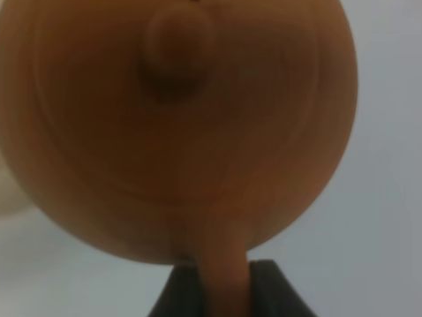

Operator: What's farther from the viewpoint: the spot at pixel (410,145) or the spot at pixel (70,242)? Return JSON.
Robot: {"answer": "spot at pixel (410,145)"}
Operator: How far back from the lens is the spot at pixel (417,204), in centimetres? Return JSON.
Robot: {"answer_cm": 32.1}
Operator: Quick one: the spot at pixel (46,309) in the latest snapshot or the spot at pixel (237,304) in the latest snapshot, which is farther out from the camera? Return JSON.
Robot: {"answer": "spot at pixel (46,309) in the latest snapshot"}
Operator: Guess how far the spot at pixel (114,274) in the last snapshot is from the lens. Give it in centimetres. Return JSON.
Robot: {"answer_cm": 30.8}
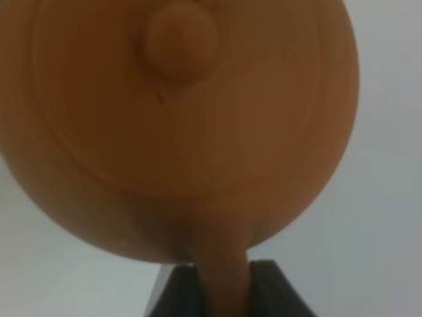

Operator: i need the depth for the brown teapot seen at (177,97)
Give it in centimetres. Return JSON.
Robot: {"answer_cm": 11.3}
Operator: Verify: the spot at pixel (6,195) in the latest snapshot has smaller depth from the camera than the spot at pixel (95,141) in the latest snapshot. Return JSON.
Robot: {"answer": false}
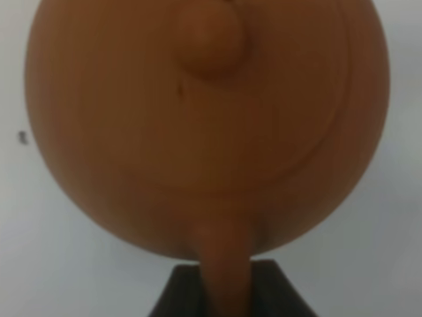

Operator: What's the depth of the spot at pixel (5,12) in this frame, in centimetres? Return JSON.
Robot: {"answer_cm": 22.1}
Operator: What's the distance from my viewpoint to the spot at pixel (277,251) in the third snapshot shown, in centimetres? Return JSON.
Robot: {"answer_cm": 24.3}
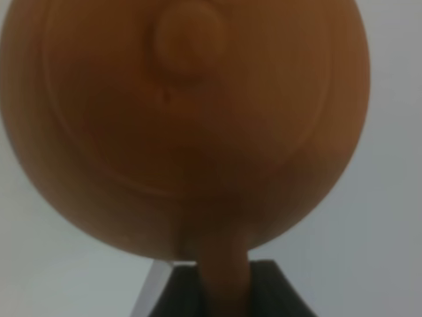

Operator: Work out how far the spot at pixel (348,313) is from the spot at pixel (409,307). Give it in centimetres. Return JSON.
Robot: {"answer_cm": 3.7}
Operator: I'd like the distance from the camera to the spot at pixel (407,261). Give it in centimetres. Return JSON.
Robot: {"answer_cm": 32.7}
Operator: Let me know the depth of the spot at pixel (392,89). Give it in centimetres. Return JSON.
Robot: {"answer_cm": 29.8}
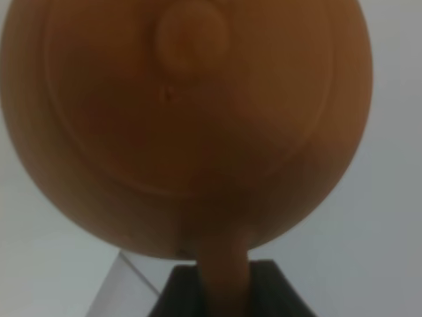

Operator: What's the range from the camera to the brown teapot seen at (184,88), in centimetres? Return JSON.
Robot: {"answer_cm": 13.3}
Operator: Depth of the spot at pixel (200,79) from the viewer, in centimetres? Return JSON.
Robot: {"answer_cm": 13.3}
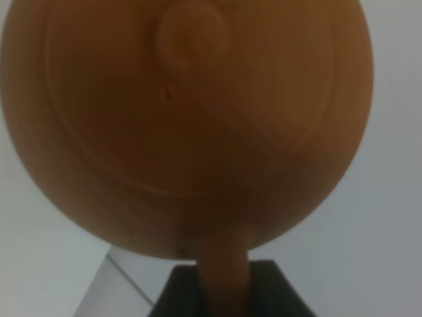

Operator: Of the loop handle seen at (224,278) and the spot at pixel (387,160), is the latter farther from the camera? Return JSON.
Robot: {"answer": true}
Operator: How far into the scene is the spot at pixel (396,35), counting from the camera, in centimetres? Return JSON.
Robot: {"answer_cm": 29.5}
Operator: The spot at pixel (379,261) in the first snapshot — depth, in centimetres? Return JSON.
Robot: {"answer_cm": 33.3}
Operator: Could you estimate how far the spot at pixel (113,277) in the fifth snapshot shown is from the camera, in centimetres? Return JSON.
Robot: {"answer_cm": 42.4}
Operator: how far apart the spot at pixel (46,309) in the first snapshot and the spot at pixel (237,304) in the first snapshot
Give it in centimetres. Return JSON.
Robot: {"answer_cm": 19.7}
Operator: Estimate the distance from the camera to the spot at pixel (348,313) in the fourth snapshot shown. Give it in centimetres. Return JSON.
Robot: {"answer_cm": 34.6}
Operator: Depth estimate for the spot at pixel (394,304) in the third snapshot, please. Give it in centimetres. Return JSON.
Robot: {"answer_cm": 25.2}
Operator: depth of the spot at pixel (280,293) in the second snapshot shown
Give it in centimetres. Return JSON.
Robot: {"answer_cm": 9.9}
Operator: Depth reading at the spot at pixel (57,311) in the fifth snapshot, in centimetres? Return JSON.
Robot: {"answer_cm": 38.0}
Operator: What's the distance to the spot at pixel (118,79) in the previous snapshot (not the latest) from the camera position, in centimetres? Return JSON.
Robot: {"answer_cm": 13.1}
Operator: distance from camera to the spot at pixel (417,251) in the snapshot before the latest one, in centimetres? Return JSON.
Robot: {"answer_cm": 32.6}
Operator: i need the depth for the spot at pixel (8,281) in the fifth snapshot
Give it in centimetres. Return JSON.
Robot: {"answer_cm": 30.4}
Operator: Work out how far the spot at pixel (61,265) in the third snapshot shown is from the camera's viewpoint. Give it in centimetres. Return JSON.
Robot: {"answer_cm": 22.5}
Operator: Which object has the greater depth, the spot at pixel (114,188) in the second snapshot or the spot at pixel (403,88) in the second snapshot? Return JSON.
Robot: {"answer": "spot at pixel (403,88) in the second snapshot"}
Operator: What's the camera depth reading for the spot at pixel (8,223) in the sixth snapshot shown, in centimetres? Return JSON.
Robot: {"answer_cm": 27.6}
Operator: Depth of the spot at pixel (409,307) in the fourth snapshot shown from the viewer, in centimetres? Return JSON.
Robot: {"answer_cm": 33.9}
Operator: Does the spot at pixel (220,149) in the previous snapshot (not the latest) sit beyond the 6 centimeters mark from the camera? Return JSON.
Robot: {"answer": true}
